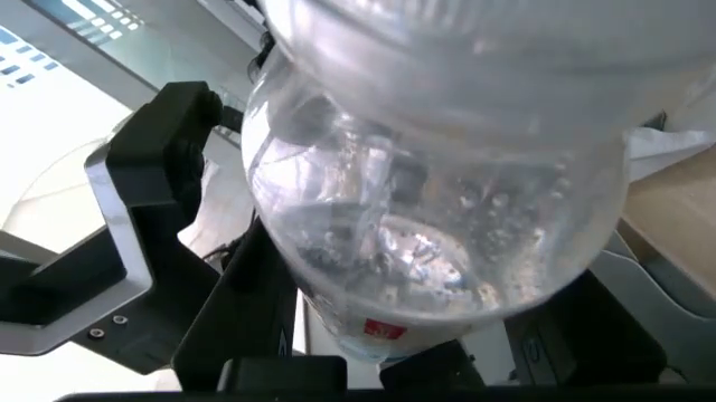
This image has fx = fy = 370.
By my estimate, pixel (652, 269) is 108.2 cm from the camera.
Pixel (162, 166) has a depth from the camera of 15.0 cm.
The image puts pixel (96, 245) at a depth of 20.5 cm.
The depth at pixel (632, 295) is 107.8 cm.
